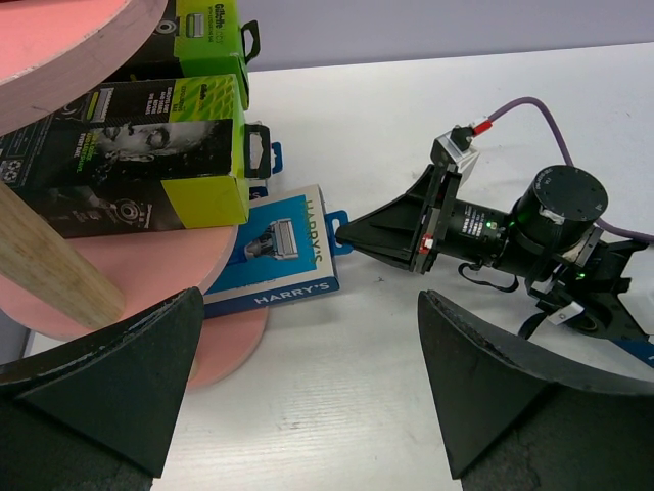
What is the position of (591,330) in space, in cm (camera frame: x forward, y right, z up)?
(35.1, 23.5, -7.1)

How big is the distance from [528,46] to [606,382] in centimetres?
80.7

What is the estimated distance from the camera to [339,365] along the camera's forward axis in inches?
16.92

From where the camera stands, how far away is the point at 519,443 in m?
0.073

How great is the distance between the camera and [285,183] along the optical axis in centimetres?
55.6

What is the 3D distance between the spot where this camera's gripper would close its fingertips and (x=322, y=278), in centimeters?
22.1

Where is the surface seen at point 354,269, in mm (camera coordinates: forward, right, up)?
(488, 35, -23)

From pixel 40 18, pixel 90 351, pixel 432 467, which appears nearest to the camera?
pixel 90 351

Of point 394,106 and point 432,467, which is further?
point 394,106

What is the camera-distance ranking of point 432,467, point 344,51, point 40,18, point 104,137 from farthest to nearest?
point 344,51, point 432,467, point 104,137, point 40,18

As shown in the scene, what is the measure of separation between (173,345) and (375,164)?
0.493 metres

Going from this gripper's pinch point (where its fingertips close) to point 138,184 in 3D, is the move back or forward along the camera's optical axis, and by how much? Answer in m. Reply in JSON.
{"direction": "forward", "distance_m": 0.090}

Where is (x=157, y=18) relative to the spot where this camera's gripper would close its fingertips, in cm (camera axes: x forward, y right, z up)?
(0.8, -6.1, 10.9)

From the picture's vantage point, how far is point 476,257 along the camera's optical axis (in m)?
0.382

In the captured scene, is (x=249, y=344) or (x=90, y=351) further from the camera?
(x=249, y=344)

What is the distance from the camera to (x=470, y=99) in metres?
0.641

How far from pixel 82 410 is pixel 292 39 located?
68.4cm

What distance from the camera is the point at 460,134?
41.1 centimetres

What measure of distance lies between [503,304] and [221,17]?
41.0 cm

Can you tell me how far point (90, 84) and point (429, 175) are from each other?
322 millimetres

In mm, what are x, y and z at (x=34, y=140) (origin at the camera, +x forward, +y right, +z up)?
(254, -186, 70)

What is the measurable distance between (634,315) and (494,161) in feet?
1.029

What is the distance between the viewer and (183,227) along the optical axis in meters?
0.280

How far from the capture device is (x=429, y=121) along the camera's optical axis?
0.616 metres

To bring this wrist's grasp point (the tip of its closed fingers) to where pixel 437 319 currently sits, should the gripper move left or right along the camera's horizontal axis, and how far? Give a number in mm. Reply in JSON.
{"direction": "right", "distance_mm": 40}

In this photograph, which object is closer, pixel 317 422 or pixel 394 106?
pixel 317 422

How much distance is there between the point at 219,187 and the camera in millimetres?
249
